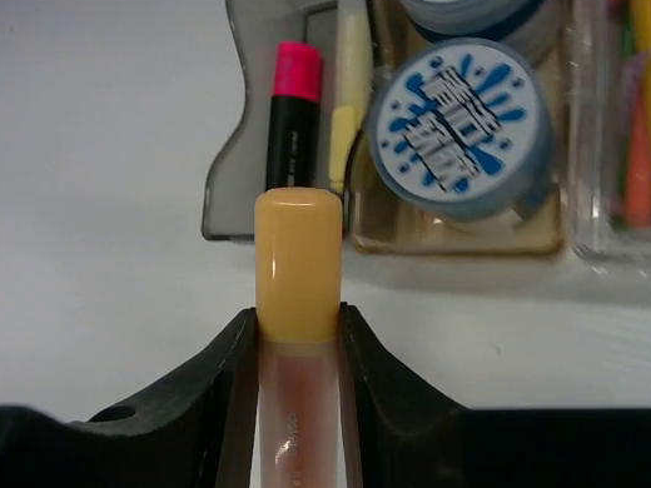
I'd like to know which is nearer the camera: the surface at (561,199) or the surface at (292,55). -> surface at (561,199)
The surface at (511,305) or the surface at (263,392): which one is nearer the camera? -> surface at (263,392)
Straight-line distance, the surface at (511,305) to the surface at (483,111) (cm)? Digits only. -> 9.8
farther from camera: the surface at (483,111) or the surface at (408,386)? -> surface at (483,111)
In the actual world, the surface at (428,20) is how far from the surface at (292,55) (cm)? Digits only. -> 10.2
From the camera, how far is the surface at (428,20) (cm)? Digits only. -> 19.8
